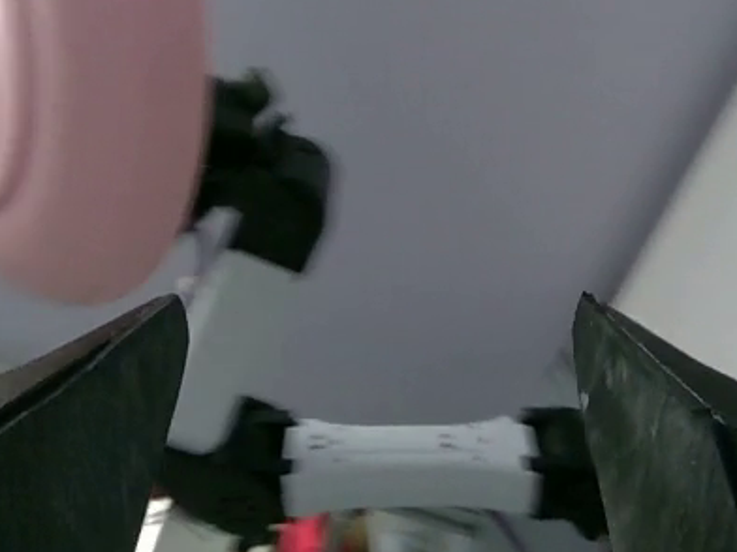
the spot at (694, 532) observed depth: 0.086 m
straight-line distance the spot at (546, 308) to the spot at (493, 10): 0.357 m
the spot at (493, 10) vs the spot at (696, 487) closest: The spot at (696, 487)
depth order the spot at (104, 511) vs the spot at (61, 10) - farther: The spot at (61, 10)
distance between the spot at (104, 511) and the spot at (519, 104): 0.750 m
